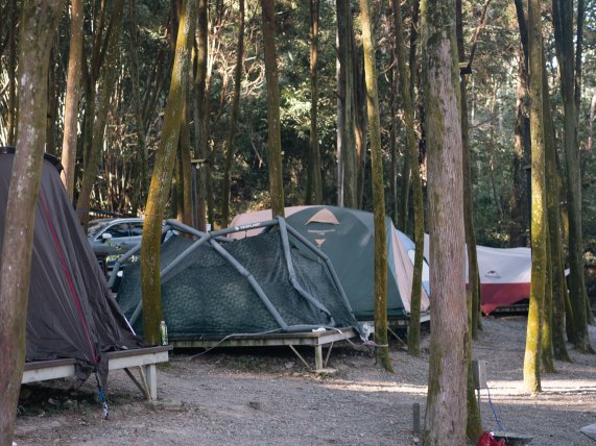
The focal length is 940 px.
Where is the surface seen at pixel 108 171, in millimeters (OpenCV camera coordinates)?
(-6719, -1824, 33129)

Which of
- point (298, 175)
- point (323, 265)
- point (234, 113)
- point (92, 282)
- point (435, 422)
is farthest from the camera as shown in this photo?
point (298, 175)

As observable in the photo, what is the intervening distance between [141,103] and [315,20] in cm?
1324

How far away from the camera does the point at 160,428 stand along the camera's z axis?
27.4 feet

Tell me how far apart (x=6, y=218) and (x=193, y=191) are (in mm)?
13760

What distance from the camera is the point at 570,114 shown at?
58.7 ft

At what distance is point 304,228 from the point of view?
61.6ft

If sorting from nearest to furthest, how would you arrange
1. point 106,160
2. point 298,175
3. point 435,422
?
1. point 435,422
2. point 106,160
3. point 298,175

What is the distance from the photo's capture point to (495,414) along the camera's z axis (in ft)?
35.2

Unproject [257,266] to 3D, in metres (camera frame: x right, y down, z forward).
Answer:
(-0.62, 0.66, 14.30)

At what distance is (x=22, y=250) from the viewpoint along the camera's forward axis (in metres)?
6.14

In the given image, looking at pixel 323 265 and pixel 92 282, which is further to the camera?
pixel 323 265

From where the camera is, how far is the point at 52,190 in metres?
9.42

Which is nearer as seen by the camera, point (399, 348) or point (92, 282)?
point (92, 282)

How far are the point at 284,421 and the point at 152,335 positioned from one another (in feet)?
8.28

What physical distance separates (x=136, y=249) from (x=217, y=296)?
2.12 meters

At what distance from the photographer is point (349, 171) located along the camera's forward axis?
20418 millimetres

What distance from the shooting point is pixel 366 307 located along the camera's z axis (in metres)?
17.3

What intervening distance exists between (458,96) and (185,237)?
7.26 metres

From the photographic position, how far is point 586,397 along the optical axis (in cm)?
1268

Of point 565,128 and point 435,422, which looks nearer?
point 435,422

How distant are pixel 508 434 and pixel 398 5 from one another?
8.97 m

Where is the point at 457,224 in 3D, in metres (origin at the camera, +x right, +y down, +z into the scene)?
(1.33, 0.01, 7.84)
